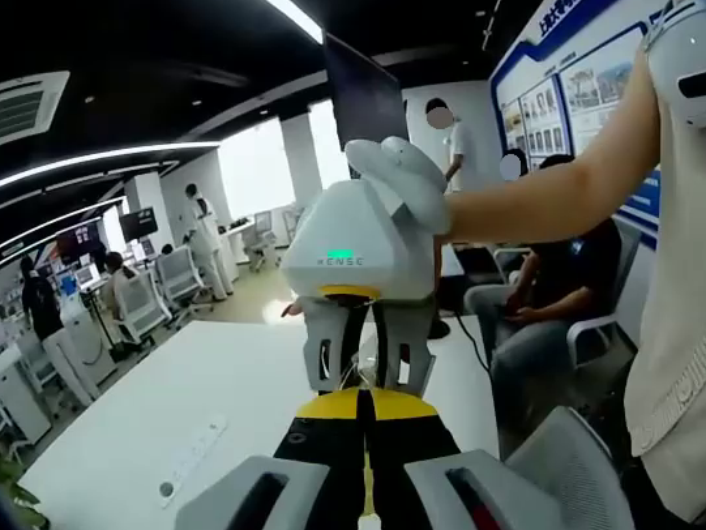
Could you estimate how far the point at (141, 265) is from the camera? (in cm) No need to be exact. -> 276 cm
How far into the scene is the white table @ (176, 404), counting from the camera? (in cm) No need to be exact. -> 59 cm
Please report the distance between the lens and the point at (484, 325). (in cm) No need to be exact. -> 118 cm
